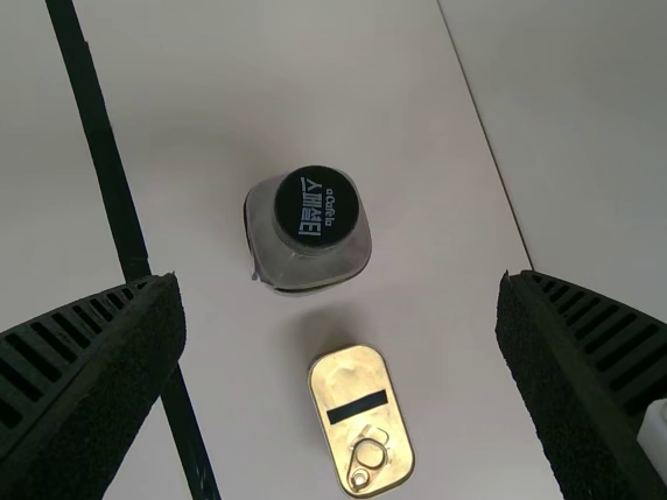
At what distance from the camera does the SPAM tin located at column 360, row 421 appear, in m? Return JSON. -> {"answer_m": 0.315}
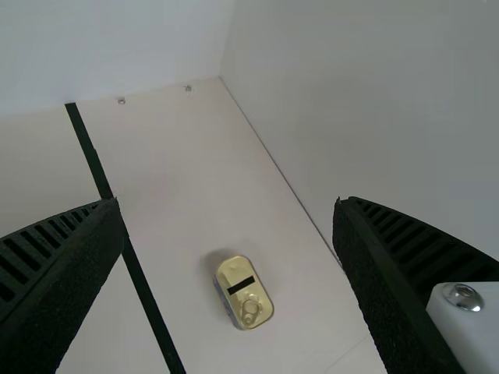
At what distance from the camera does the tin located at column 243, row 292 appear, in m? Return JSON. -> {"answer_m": 0.434}
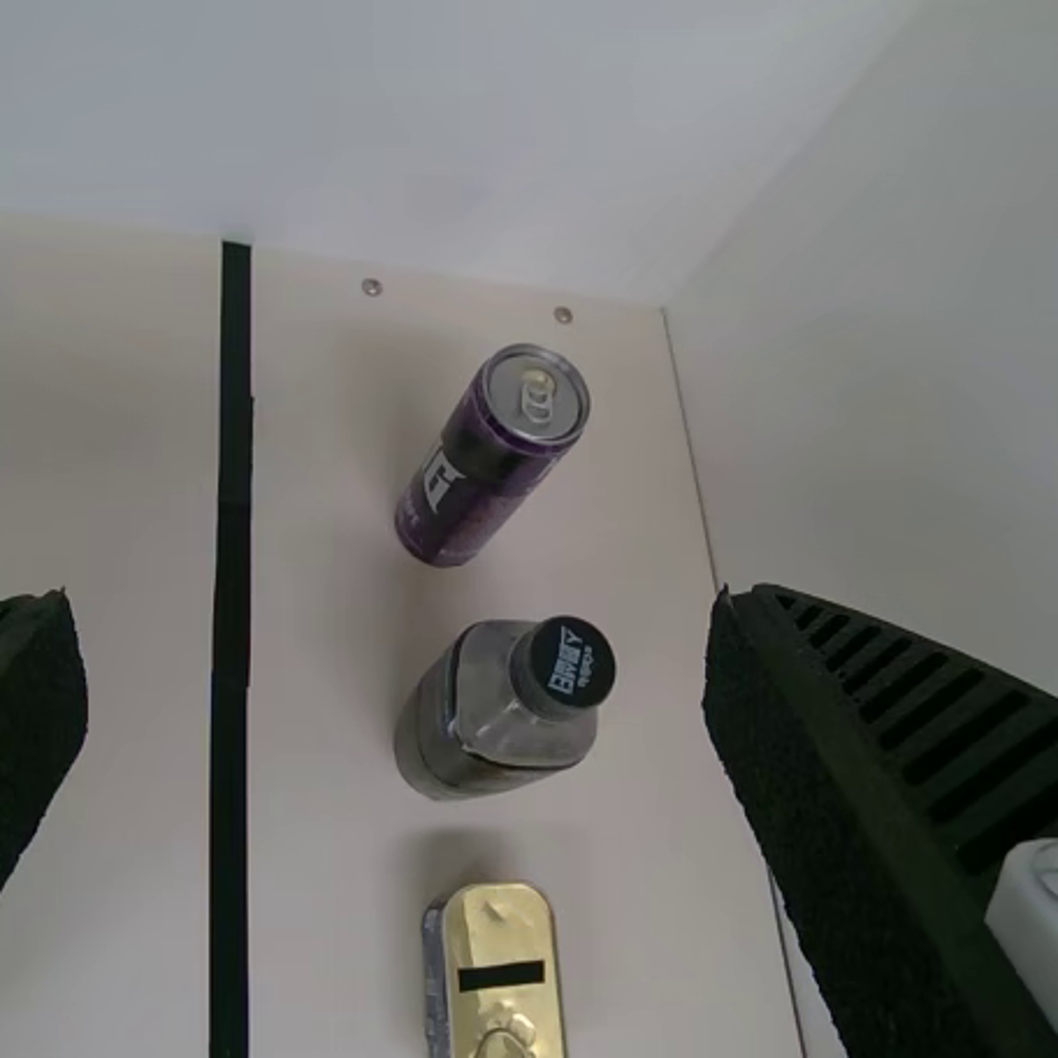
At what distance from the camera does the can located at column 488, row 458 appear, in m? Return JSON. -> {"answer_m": 0.432}
